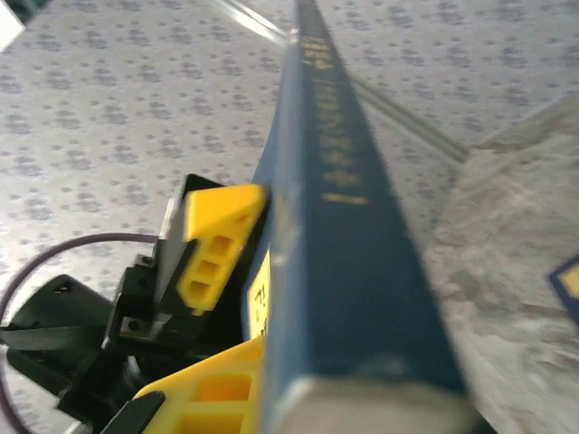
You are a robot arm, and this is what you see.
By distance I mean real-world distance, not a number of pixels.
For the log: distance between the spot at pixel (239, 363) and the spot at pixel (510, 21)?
67.0 centimetres
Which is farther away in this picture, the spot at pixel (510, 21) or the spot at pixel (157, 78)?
the spot at pixel (157, 78)
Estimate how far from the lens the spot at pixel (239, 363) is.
7.4 centimetres
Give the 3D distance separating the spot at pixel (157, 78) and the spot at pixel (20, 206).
36.4 centimetres
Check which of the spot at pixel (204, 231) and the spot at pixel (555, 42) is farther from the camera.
the spot at pixel (555, 42)
